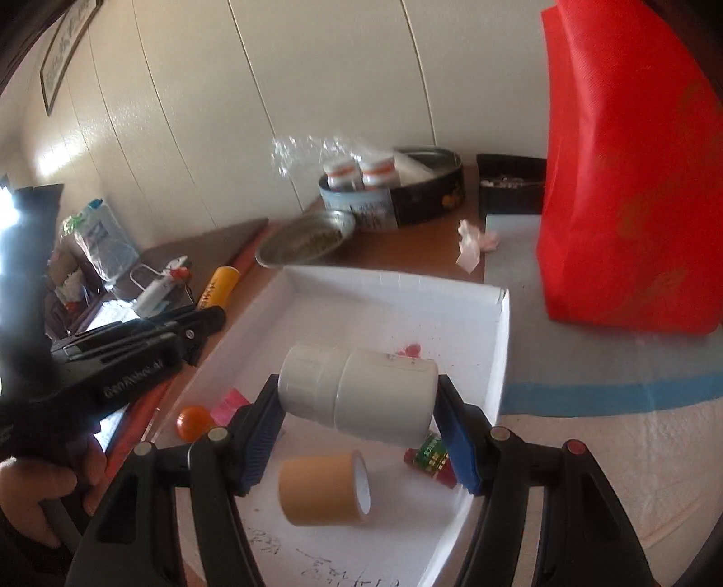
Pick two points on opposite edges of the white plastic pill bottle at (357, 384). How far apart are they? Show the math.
Physical span ~ 3.4 cm
Opposite edges: (349, 435), (364, 348)
Span in the image = sqrt((364 - 349)**2 + (435 - 348)**2) = 88 px
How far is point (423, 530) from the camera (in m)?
0.135
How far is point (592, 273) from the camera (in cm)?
16.1
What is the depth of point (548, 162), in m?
0.206
